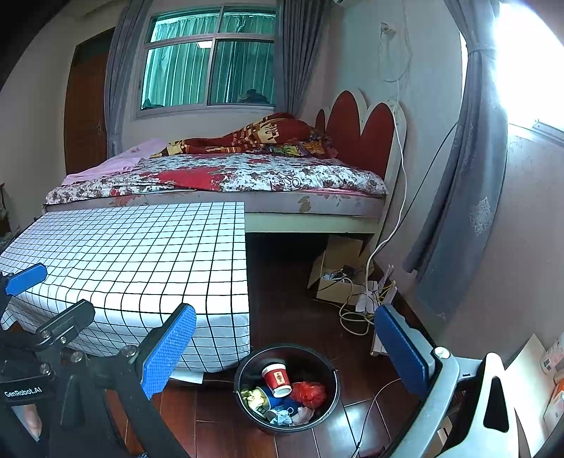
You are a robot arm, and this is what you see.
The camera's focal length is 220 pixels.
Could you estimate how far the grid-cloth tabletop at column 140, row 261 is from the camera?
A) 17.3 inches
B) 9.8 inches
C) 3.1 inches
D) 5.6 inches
A
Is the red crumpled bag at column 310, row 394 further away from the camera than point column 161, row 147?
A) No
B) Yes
A
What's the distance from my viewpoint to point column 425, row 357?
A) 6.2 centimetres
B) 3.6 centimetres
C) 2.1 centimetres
A
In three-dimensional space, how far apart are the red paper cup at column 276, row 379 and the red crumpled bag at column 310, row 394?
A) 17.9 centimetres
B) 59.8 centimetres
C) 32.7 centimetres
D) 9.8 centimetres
D
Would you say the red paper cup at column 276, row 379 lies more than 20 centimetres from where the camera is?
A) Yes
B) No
A
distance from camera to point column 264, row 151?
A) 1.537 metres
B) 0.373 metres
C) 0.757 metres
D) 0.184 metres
A
